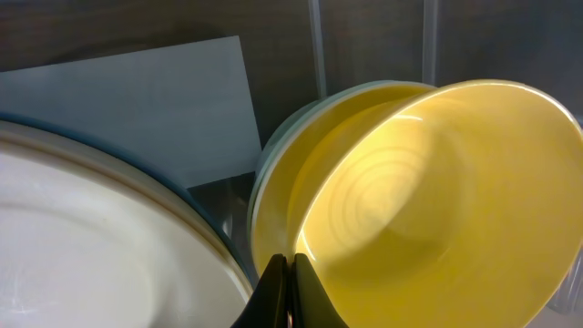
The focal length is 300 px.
What's the forward offset of the yellow bowl at x=424, y=199 from the fingertips along the tool axis? A rough figure will do. Don't use digits. Six centimetres
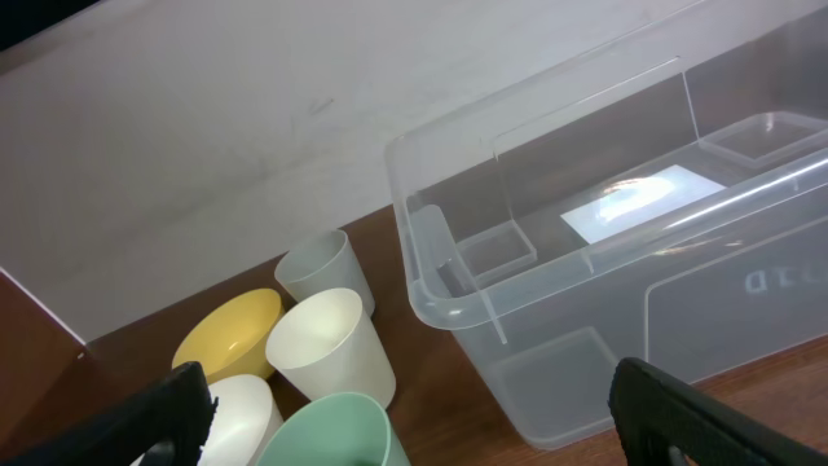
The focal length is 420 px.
What's the forward offset of the container at x=611, y=196 from the fingertips along the tool axis? A rough figure will do. Don't use digits. Thirty-one centimetres
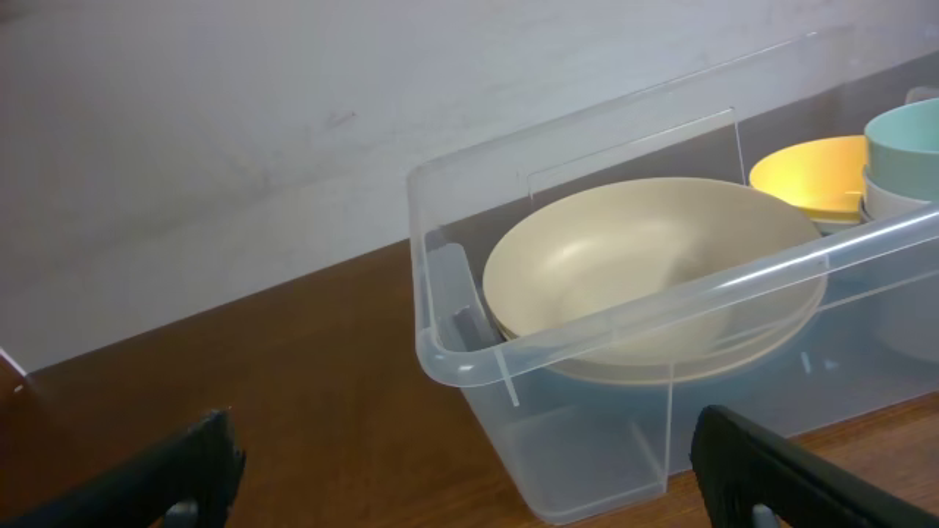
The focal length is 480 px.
What's the forward offset of the yellow bowl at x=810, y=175 from the fingertips along the tool axis? A rough figure will do. Don't use digits. Twenty-nine centimetres
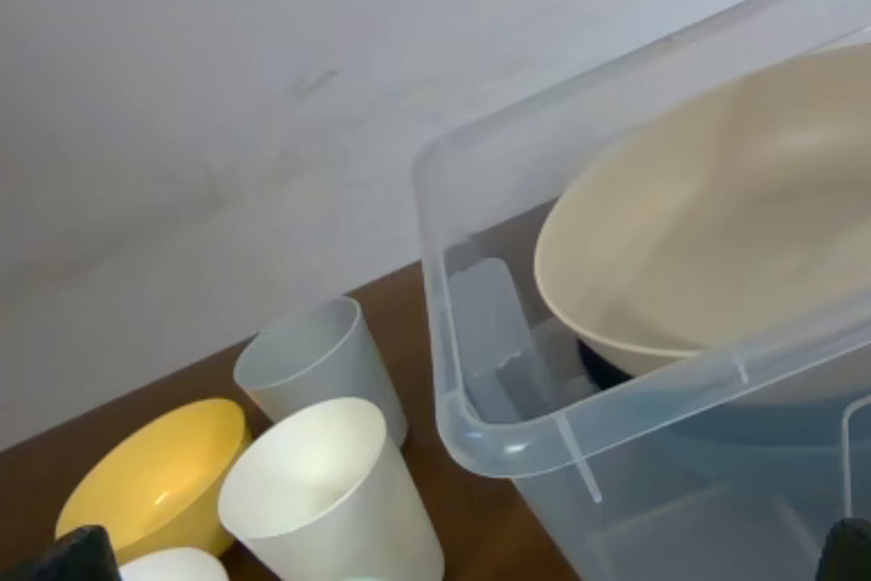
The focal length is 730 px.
What's the forward offset of the bowl at x=149, y=492 from the fingertips along the tool axis? A rough figure will do. Don't use digits. Twenty-eight centimetres
